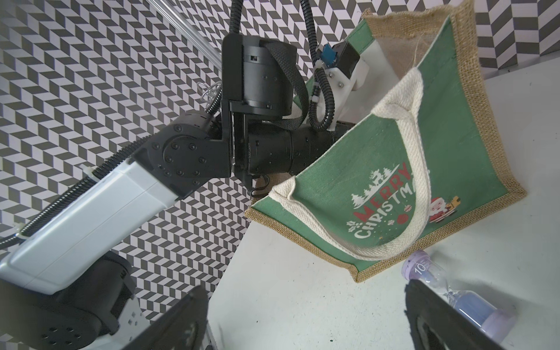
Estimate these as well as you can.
Input: How far back from the lens is the spot at pixel (119, 168)? Report lengths in m.
Output: 0.187
Input: Estimate depth: the spot at pixel (257, 211). Report lengths in m.
Output: 0.216
Input: Any idea how far the spot at pixel (68, 301) is from the spot at pixel (420, 174)? Report lengths in m.
Output: 0.367
Input: the spot at pixel (403, 298) or the spot at pixel (68, 301) nearer to camera
Output: spot at pixel (68, 301)
Input: Which one's nearer, the spot at pixel (138, 29) or the spot at pixel (420, 174)?
Output: spot at pixel (420, 174)
